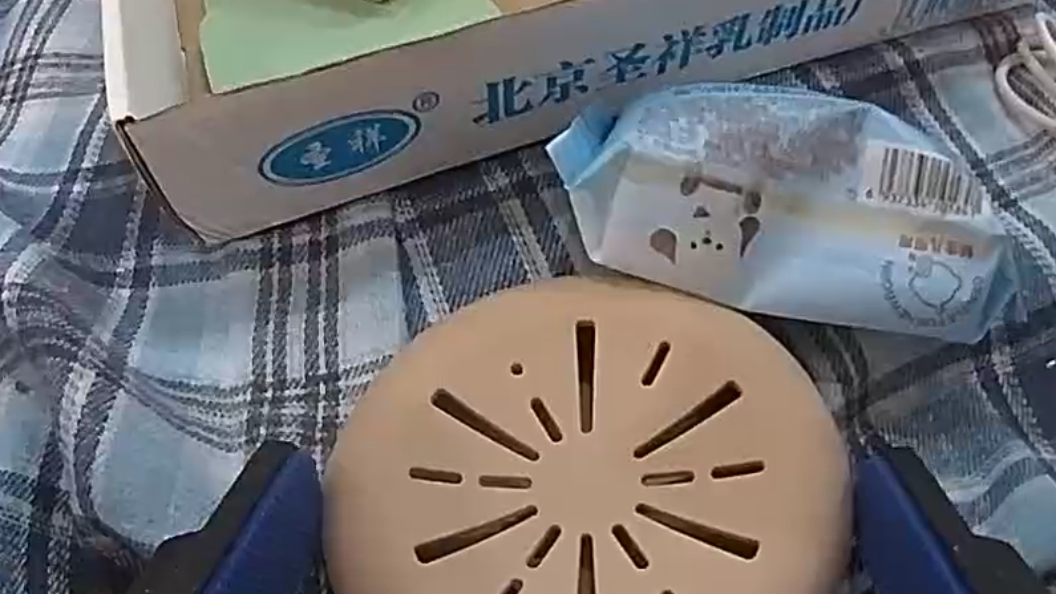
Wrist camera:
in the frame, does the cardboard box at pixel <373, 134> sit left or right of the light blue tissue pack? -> left
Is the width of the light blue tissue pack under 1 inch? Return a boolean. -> false
